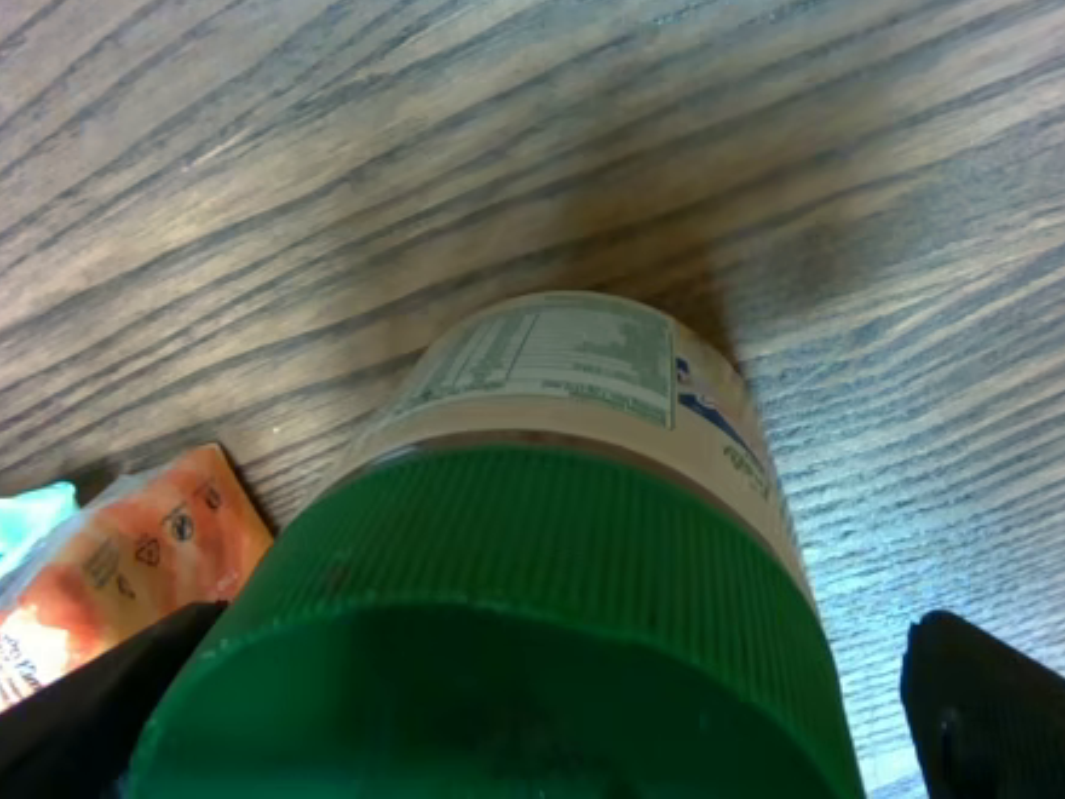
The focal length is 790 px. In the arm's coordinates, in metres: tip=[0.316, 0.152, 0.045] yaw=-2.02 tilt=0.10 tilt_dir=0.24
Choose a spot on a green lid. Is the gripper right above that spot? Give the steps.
Green lid: pixel (516, 628)
Spot straight below the gripper: (596, 453)
Error right in the picture ≈ -0.003 m
Error up in the picture ≈ 0.025 m (measured in the arm's xy plane; from this camera angle, the point appears below the landing spot)
Picture right, in the arm's axes = (cos(yaw), sin(yaw)) = (cos(-2.02), sin(-2.02)) = (-0.434, -0.901)
Picture up, in the arm's axes = (-sin(yaw), cos(yaw)) = (0.901, -0.434)
Move = error right × picture right + error up × picture up = -0.003 × (-0.434, -0.901) + 0.025 × (0.901, -0.434) = (0.024, -0.008) m
Target = tip + move = (0.316, 0.152) + (0.024, -0.008) = (0.340, 0.144) m
Distance to move = √(0.024² + (-0.008)²) = 0.025 m
Lined up (within 0.02 m)? 0.025 ≥ 0.02, so no
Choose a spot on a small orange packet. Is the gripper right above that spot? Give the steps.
Small orange packet: pixel (160, 545)
Spot straight below the gripper: (596, 453)
Error right in the picture ≈ -0.071 m
Error up in the picture ≈ -0.009 m
Picture right, in the arm's axes = (cos(yaw), sin(yaw)) = (cos(-2.02), sin(-2.02)) = (-0.434, -0.901)
Picture up, in the arm's axes = (-sin(yaw), cos(yaw)) = (0.901, -0.434)
Move = error right × picture right + error up × picture up = -0.071 × (-0.434, -0.901) + (-0.009) × (0.901, -0.434) = (0.023, 0.068) m
Target = tip + move = (0.316, 0.152) + (0.023, 0.068) = (0.339, 0.220) m
Distance to move = √(0.023² + 0.068²) = 0.072 m
Lined up (within 0.02 m)? 0.072 ≥ 0.02, so no
